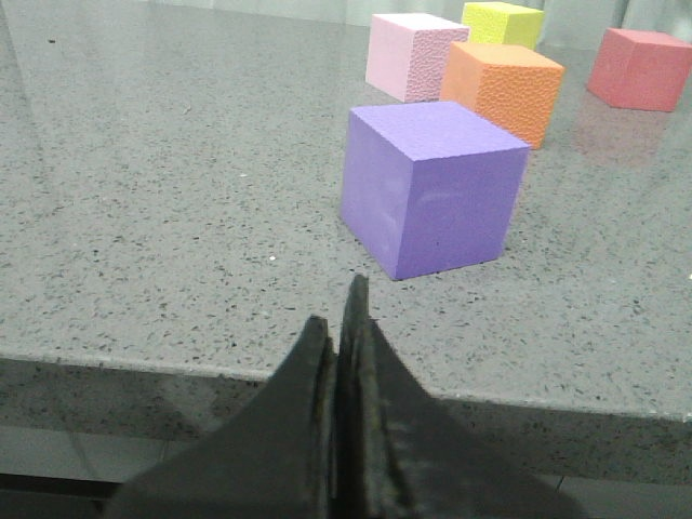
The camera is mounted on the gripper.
Question: For this image, determine the depth of point (540, 97). Give it in metres. Digits only.
Answer: 0.367

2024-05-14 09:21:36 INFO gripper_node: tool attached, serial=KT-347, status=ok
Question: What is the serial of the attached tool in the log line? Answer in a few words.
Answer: The serial is KT-347.

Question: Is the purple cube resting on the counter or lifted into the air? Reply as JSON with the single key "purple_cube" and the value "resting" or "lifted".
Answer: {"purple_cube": "resting"}

Question: Please report the distance between the lens and the purple cube seen at (430, 188). Give it in metres. Digits only.
Answer: 0.216

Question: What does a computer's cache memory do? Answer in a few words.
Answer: Keeps frequently used data quickly accessible

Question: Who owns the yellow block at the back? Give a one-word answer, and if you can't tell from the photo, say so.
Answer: Unknowable

Question: I'm trying to tell which is farther from the camera, point (154, 107) or point (515, 297).
Answer: point (154, 107)

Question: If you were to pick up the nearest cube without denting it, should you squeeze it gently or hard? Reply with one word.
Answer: Gently

